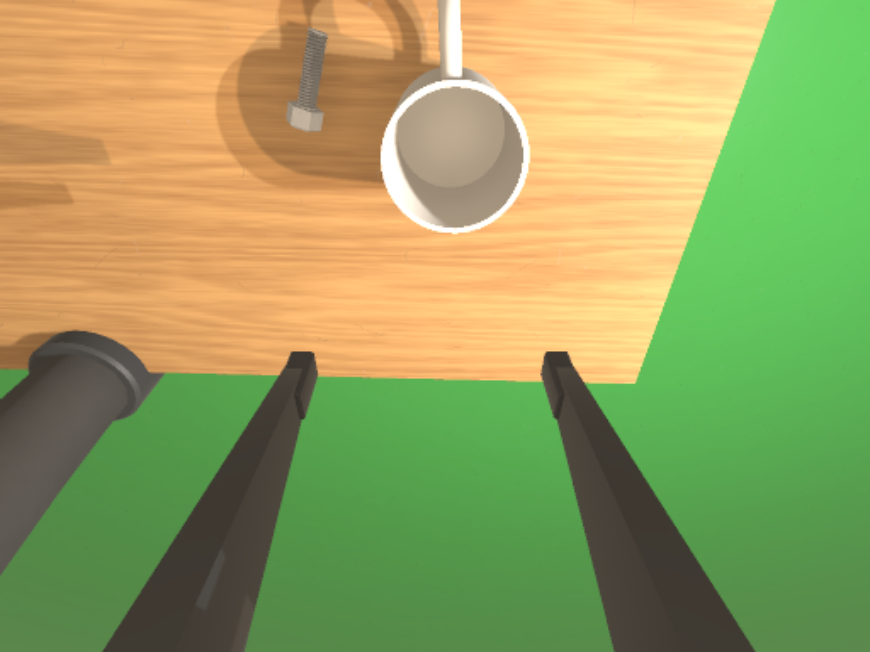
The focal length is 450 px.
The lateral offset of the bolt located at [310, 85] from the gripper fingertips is 7.0 cm to the left.
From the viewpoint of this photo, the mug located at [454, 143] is 29.1 cm away.
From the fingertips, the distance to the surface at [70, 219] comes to 32.2 cm.
